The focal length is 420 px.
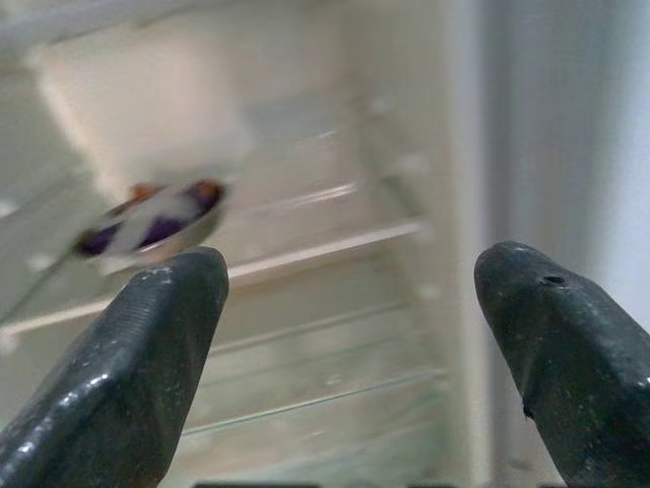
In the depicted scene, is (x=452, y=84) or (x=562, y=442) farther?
(x=452, y=84)

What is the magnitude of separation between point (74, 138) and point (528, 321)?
1.865ft

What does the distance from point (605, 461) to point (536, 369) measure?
1.8cm

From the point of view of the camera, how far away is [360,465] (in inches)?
19.83

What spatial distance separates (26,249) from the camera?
1.328 feet

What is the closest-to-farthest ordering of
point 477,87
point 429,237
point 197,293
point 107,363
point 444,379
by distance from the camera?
1. point 107,363
2. point 197,293
3. point 477,87
4. point 429,237
5. point 444,379

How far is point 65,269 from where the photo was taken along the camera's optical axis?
16.64 inches

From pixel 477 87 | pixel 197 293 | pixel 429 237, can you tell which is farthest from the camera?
pixel 429 237

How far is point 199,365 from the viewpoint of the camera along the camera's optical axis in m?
0.083

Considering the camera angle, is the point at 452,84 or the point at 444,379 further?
the point at 444,379

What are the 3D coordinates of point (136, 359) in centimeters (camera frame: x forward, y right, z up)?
(6.0, -2.8, -1.7)

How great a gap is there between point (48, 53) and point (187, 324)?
53.8cm

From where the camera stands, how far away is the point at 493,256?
0.098 m

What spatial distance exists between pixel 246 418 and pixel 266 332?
126mm

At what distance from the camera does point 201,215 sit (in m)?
0.389

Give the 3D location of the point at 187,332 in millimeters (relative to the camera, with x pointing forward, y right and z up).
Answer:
(74, -25, -16)

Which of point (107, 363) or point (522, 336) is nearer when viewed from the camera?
point (107, 363)

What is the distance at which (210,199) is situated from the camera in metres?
0.409

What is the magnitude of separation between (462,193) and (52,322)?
377mm

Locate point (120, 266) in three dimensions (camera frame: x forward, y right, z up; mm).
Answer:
(363, -183, -20)

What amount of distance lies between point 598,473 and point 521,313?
1.11 inches

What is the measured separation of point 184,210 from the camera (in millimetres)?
398

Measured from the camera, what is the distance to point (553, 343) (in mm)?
71
